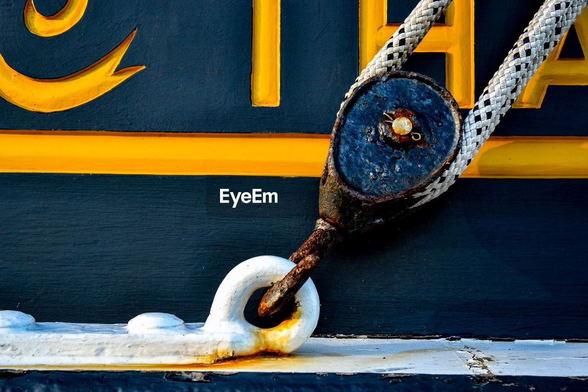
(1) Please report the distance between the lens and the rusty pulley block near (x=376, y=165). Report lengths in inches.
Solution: Depth: 22.8 in.
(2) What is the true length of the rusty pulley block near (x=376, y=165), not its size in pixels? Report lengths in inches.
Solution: Approximately 8.5 in.
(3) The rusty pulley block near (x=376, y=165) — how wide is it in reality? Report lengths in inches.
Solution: 3.2 in or so.
